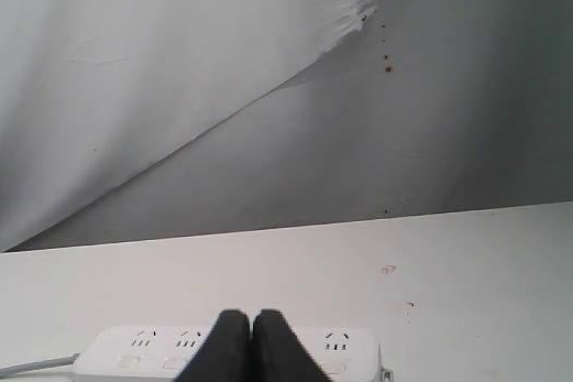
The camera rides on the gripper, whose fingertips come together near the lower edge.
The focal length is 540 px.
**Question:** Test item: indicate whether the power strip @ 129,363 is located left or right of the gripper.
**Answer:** left

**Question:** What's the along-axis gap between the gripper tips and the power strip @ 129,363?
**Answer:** 27.3 centimetres

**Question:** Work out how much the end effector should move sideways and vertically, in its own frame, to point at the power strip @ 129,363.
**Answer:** left 9.1 centimetres, down 18.4 centimetres

